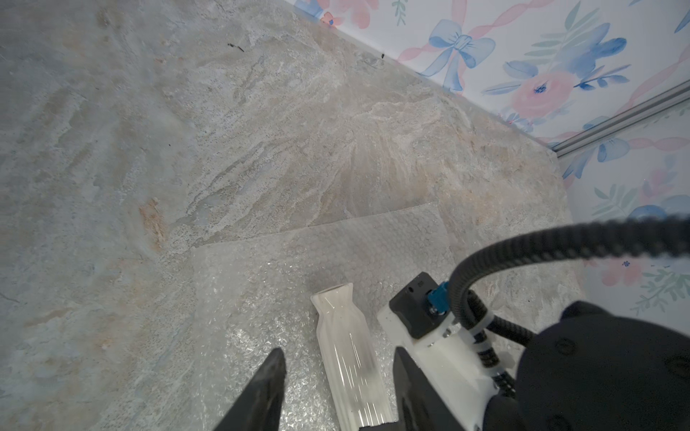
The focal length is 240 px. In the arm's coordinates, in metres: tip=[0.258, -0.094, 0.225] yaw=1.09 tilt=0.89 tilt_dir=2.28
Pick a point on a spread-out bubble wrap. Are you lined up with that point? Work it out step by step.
Spread-out bubble wrap: pixel (261, 268)
Where the gripper would land if lowered vertically: (263, 325)
Offset right in the image ≈ -0.009 m
Offset up in the image ≈ 0.060 m
Image right, in the arm's axes = (cos(yaw), sin(yaw)) = (cos(1.09), sin(1.09)) = (0.462, 0.887)
Image up, in the arm's axes = (-sin(yaw), cos(yaw)) = (-0.887, 0.462)
Move = offset right × image right + offset up × image up = -0.009 × (0.462, 0.887) + 0.060 × (-0.887, 0.462) = (-0.057, 0.020) m
New position = tip + move = (0.258, -0.094) + (-0.057, 0.020) = (0.201, -0.074) m
Distance to move = √((-0.057)² + 0.020²) = 0.060 m
Lined up (within 0.02 m)? 0.060 ≥ 0.02, so no
